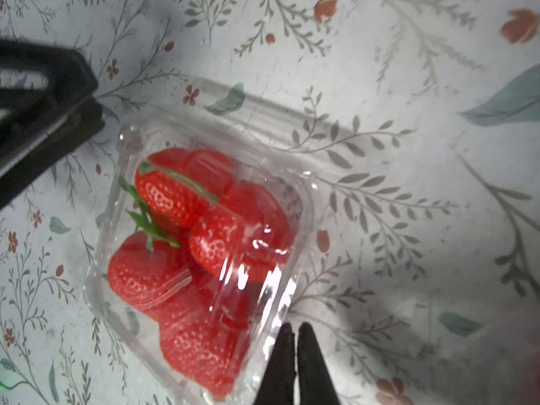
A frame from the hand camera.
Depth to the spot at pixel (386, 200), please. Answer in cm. Around 10.4cm.
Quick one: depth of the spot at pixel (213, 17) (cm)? Around 15.3cm.
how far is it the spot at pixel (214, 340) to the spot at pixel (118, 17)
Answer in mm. Around 217mm.
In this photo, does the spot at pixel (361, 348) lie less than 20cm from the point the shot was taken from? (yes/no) Yes.
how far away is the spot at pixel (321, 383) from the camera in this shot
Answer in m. Around 0.068m.
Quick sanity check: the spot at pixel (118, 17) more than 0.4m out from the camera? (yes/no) No.
